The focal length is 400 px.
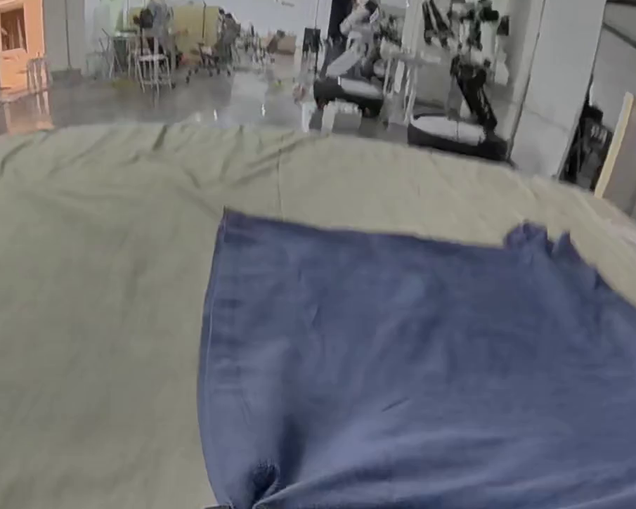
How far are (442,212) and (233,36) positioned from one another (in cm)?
663.8

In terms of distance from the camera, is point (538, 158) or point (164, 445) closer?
point (164, 445)

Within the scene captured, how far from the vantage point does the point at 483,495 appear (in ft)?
0.734

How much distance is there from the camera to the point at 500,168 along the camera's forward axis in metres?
1.126

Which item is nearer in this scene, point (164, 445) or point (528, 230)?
point (164, 445)

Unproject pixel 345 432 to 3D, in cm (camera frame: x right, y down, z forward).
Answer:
(2.2, 12.2, 26.1)

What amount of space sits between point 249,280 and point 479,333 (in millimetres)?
244

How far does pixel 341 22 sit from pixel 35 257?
4.385 meters

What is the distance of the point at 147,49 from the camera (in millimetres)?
4992

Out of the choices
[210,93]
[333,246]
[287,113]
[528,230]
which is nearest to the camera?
[333,246]

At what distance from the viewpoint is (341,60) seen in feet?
12.694

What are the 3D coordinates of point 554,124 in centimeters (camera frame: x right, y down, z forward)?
(182.5, -105.8, 271.2)

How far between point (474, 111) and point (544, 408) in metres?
2.935

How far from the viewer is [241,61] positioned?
6225 millimetres

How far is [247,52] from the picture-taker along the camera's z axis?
618.3cm

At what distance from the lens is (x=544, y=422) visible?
28.7 cm

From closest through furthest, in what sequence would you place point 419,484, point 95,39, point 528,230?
point 419,484
point 528,230
point 95,39

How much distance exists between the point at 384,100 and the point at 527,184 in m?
3.352

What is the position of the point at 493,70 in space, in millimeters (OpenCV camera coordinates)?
(1295, -1358, 2614)

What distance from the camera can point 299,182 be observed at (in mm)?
688

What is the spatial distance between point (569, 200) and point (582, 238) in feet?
1.006

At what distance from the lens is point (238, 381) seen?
0.284 m

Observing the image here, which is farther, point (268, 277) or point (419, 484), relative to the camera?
point (268, 277)
